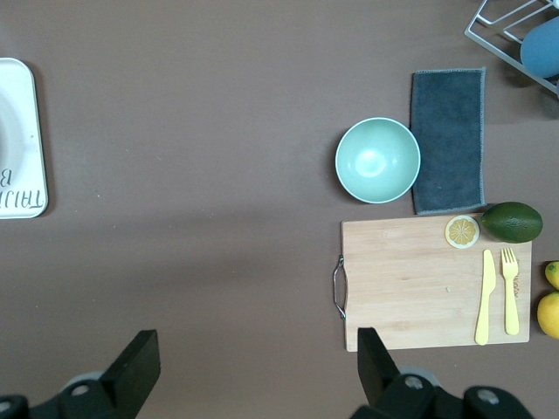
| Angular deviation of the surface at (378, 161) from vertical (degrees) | 81 |
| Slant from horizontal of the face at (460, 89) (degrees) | 0 |
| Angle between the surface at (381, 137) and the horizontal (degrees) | 33 |
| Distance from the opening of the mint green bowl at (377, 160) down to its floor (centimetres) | 3.8 |
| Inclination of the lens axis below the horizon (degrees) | 84 |
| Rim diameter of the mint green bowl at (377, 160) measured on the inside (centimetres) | 12.3 |
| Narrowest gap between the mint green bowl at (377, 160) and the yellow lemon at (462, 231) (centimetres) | 10.3 |
